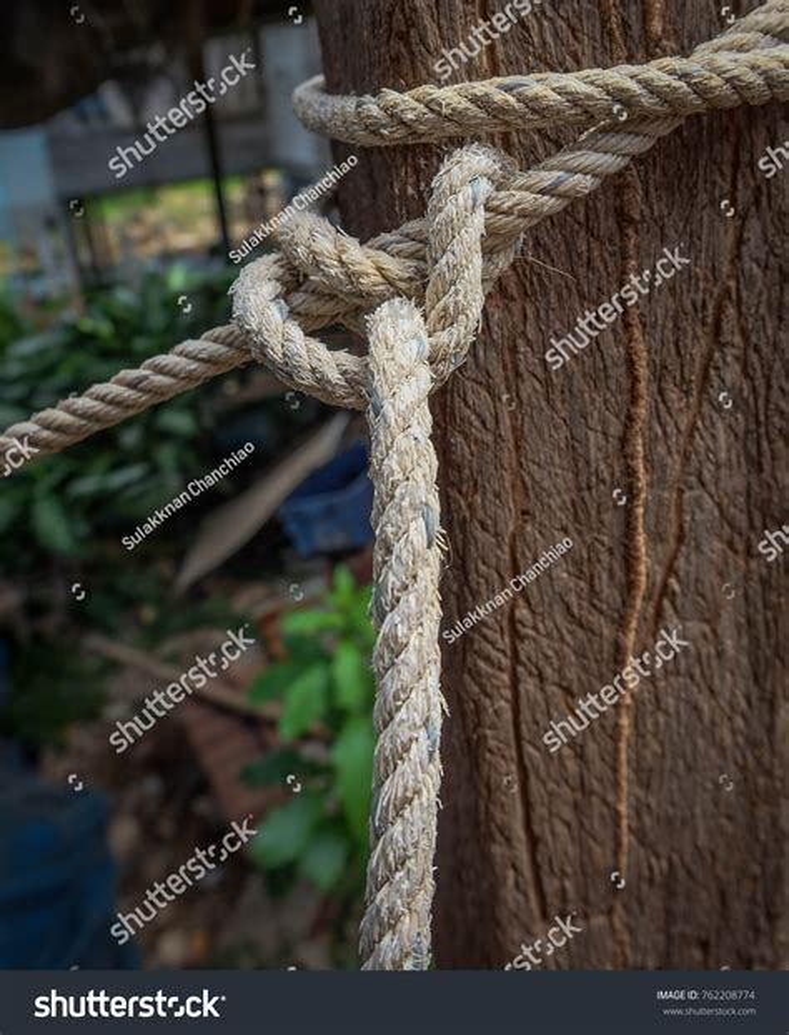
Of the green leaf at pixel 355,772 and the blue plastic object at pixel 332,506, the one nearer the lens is the green leaf.
